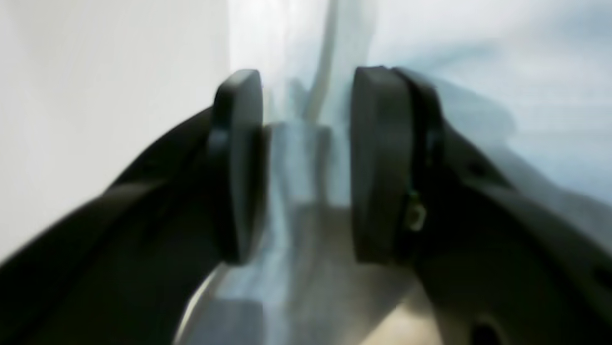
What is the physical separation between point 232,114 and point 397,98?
0.032 meters

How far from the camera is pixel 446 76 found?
109mm

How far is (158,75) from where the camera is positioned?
0.142 metres

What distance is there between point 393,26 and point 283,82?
0.102 feet

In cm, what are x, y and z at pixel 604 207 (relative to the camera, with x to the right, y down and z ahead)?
(6.7, 0.8, 9.9)

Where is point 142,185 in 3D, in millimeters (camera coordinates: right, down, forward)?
(-28, 2, 80)

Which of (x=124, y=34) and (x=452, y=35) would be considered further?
(x=124, y=34)

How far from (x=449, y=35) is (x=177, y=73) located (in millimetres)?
81

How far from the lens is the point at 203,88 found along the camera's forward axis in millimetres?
133

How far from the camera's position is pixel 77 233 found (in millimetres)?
68

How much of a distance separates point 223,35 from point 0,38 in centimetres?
11.2

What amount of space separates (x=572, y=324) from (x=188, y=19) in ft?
0.398

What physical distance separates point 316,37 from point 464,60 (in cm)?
3.7

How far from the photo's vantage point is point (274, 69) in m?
0.113

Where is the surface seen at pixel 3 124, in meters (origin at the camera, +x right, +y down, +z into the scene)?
(-0.120, -0.019, 0.184)

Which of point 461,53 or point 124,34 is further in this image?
point 124,34

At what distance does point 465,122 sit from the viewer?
10.7 centimetres

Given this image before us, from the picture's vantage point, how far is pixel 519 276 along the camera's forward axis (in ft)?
0.223

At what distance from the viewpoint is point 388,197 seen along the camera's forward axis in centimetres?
8.7

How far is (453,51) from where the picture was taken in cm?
10.8
